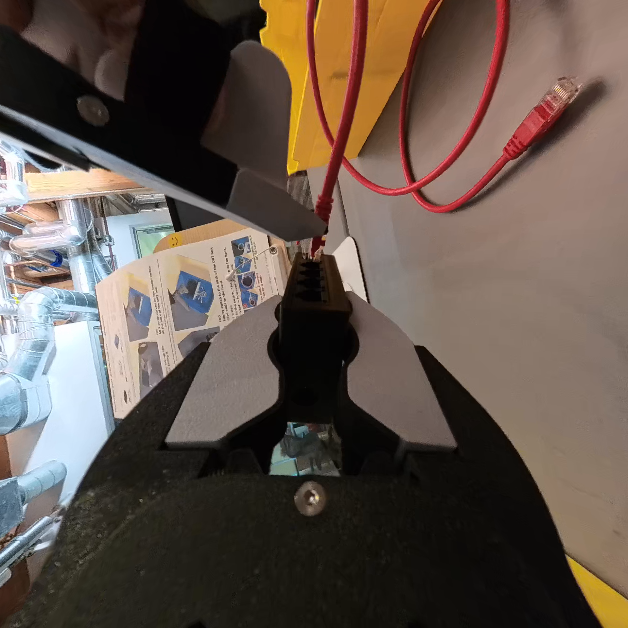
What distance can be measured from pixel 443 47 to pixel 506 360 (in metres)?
0.255

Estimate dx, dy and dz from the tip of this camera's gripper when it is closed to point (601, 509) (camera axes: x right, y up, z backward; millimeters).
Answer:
(179, -129, -19)

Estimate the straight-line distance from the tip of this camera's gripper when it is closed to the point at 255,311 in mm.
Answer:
42

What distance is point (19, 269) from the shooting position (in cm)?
296.8

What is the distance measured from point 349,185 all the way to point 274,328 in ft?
1.298

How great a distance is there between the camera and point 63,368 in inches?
92.67

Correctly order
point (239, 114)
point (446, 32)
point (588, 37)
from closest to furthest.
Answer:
point (239, 114) → point (588, 37) → point (446, 32)

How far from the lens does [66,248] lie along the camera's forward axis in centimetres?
298.3

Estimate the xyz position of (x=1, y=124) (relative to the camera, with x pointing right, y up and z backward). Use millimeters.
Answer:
(-81, 50, -69)

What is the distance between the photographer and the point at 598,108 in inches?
5.20

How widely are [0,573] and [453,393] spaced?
2982mm

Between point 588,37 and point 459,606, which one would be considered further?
point 588,37

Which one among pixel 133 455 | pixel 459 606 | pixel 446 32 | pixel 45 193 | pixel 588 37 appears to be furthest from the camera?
pixel 45 193

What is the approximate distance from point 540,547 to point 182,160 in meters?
0.123

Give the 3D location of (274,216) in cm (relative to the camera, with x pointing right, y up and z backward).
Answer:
(-1.6, 4.0, -10.8)

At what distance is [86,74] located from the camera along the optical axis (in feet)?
0.246

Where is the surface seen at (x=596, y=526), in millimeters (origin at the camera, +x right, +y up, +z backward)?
(180, -136, -168)

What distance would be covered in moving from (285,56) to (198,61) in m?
0.417

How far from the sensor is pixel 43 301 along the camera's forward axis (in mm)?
2229

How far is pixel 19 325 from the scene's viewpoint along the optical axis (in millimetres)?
2138

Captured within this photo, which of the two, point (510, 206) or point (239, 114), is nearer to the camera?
point (239, 114)

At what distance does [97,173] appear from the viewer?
99.53 inches

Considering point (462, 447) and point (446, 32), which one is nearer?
point (462, 447)

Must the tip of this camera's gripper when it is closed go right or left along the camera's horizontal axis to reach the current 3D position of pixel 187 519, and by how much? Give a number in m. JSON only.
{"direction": "left", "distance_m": 0.021}

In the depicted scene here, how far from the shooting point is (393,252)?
338 mm

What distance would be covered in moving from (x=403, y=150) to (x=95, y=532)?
1.101 feet

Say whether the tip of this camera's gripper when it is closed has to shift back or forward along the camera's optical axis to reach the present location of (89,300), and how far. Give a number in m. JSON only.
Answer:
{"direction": "forward", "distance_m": 2.513}
